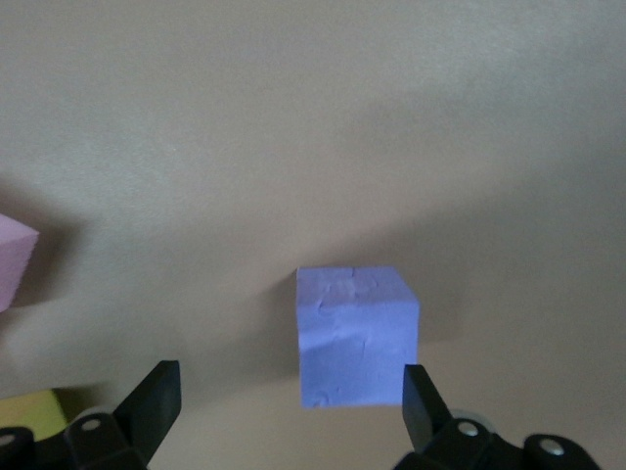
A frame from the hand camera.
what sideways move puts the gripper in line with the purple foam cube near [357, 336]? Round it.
The lateral move that lines the hand up with the purple foam cube near [357, 336] is 3 cm to the right.
